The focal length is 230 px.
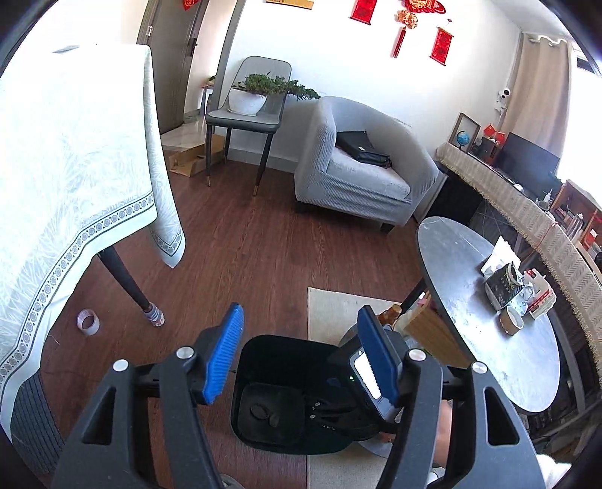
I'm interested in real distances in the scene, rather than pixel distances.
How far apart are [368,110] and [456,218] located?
3.603ft

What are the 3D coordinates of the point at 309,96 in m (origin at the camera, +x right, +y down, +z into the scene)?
(0.064, -0.929, 1.182)

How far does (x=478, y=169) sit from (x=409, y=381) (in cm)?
163.6

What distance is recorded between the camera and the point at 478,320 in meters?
0.23

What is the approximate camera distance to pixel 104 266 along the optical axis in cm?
67.6

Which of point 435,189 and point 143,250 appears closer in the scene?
point 143,250

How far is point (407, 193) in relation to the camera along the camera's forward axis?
113.3 centimetres

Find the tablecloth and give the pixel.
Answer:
(67, 158)

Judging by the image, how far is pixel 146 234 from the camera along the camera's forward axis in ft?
2.86

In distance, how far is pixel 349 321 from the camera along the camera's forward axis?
2.728ft

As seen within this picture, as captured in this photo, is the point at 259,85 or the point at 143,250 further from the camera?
the point at 259,85

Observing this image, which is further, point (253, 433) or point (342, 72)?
point (342, 72)

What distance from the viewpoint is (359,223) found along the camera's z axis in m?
1.40

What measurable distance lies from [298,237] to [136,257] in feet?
2.47

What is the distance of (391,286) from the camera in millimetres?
1049

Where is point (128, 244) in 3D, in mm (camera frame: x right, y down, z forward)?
(-730, -20, 798)

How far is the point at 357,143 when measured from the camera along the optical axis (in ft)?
4.12

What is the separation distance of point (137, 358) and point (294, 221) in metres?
0.98
